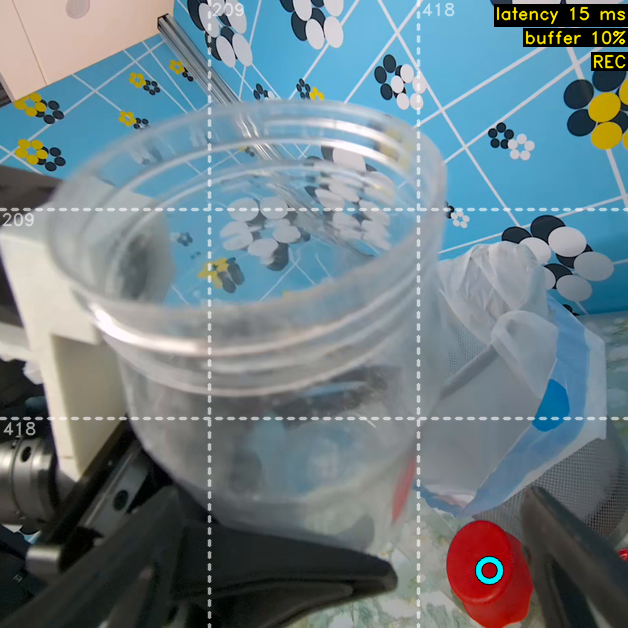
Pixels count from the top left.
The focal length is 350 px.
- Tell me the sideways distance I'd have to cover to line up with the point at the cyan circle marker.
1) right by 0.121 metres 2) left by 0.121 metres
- 1
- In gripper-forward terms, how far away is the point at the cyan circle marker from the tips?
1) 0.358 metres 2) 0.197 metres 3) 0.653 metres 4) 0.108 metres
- 4
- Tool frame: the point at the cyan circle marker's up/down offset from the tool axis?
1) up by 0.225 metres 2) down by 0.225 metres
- 2
